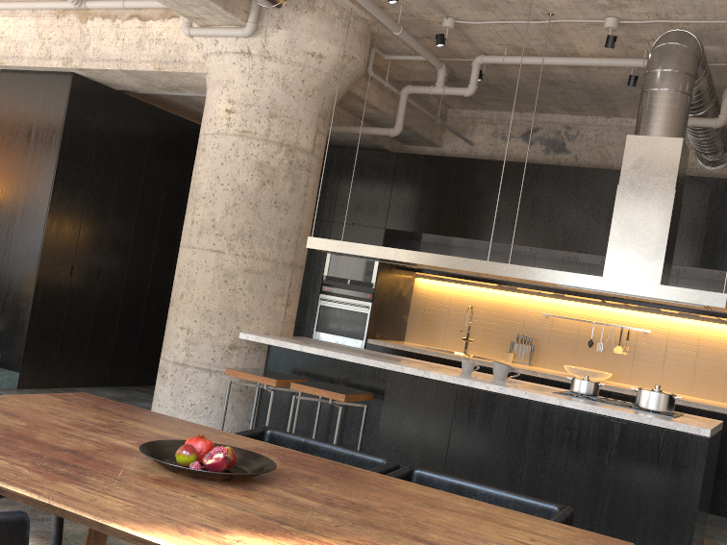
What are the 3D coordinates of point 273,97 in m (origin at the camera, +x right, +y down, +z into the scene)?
(-0.73, -1.41, 6.90)

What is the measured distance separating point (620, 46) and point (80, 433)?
18.7 ft

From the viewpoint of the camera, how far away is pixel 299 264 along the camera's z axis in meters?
7.21

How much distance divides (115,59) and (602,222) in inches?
188

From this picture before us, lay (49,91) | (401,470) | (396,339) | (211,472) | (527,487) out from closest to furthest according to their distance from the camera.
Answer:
(211,472)
(401,470)
(527,487)
(49,91)
(396,339)

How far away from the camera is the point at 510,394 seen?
5.69 m

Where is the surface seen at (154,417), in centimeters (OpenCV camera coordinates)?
(-85, 59, 348)

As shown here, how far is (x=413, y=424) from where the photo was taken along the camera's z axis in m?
5.98

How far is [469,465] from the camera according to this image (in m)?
5.77

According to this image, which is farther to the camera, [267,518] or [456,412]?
[456,412]

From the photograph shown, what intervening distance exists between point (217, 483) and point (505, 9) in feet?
16.9

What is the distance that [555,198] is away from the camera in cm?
851

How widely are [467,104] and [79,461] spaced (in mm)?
8037

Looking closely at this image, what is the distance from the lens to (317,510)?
8.00ft

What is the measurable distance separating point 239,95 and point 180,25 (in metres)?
0.98

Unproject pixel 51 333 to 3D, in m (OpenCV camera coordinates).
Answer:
(-3.01, 0.58, 8.24)

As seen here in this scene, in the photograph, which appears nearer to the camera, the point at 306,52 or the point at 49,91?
the point at 306,52

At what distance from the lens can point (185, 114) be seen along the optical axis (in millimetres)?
10100

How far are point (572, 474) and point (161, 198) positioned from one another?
5673mm

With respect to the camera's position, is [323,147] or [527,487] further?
[323,147]

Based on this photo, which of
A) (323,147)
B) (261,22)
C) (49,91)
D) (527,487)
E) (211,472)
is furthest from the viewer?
(49,91)

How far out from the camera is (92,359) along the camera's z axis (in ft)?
28.7

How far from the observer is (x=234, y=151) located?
22.6ft
